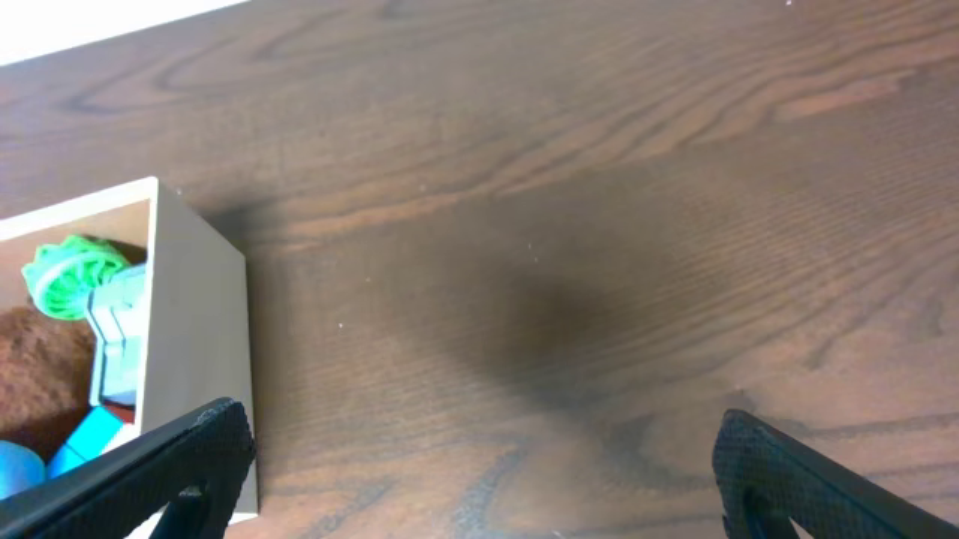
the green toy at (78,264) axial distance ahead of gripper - 18.6 cm.
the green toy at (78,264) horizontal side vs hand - Left.
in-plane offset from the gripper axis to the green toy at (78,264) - Left 23.6 cm / down 4.5 cm.
